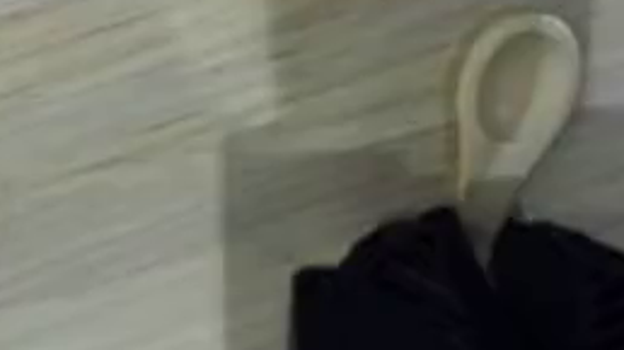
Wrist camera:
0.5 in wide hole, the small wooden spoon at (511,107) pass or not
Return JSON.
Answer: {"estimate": false}
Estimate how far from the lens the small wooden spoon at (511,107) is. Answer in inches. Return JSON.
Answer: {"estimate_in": 7.7}
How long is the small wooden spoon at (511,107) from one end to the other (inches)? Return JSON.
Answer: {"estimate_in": 1.7}
